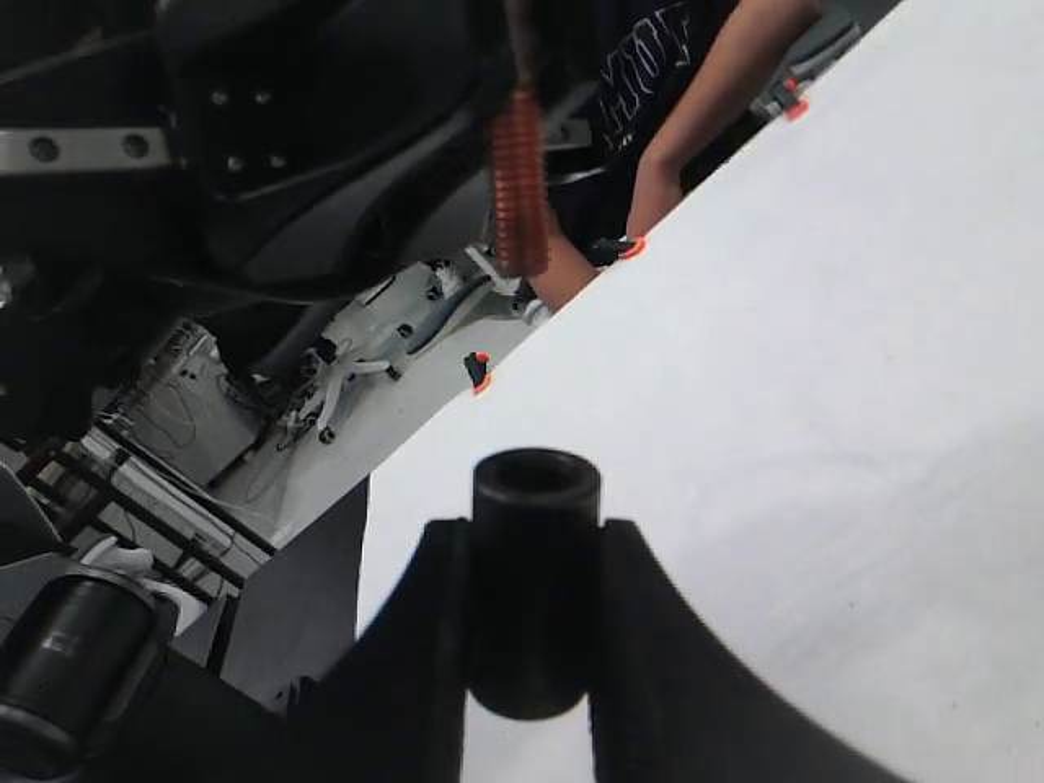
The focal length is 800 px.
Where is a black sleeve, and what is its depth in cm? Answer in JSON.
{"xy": [535, 653], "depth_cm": 10.4}
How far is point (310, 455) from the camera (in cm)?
355.2
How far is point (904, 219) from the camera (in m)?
0.44
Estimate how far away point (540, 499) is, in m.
0.10
